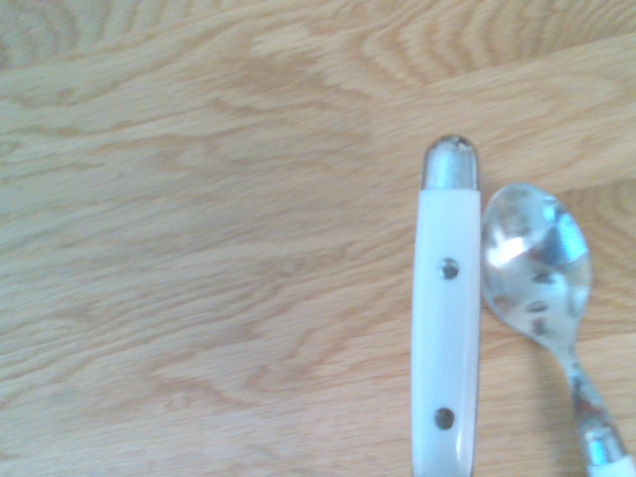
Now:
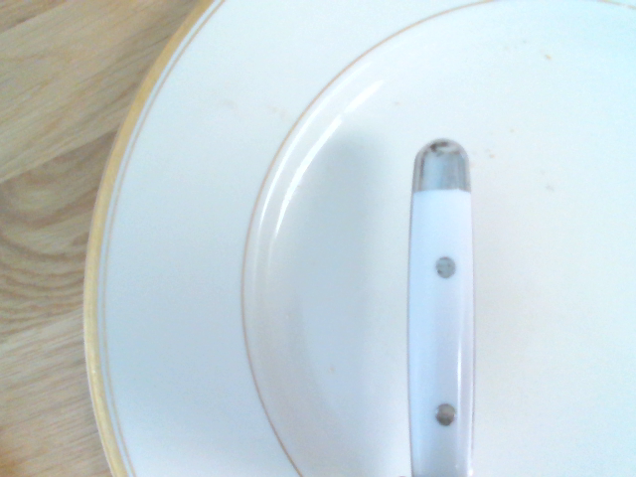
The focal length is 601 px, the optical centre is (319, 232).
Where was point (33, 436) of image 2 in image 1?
out of view
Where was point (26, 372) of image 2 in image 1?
out of view
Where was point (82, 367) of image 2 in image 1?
out of view
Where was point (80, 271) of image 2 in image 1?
out of view
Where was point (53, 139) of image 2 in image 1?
out of view
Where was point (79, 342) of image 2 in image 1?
out of view
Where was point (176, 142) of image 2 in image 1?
out of view
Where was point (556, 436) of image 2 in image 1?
out of view
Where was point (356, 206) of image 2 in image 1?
out of view
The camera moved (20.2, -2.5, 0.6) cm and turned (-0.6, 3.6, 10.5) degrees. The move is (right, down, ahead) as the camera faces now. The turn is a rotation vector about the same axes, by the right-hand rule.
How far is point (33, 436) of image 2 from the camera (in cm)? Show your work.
Same point in image 1: out of view, so can't triangulate
Depth by eye ≈ 19.6 cm
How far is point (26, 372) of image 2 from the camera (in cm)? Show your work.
Same point in image 1: out of view, so can't triangulate
Depth by eye ≈ 19.8 cm
